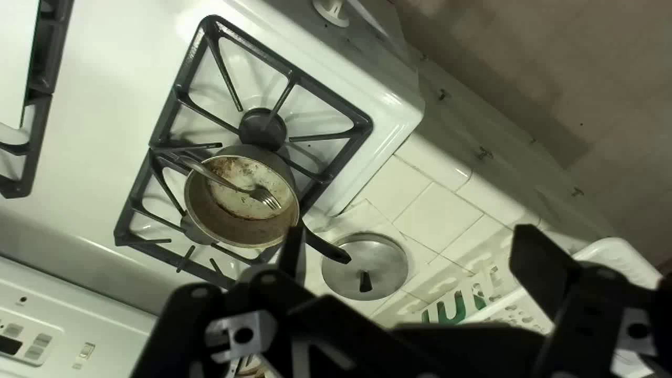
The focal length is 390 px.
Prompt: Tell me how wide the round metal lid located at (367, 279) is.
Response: 151mm

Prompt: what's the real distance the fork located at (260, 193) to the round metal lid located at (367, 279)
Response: 241mm

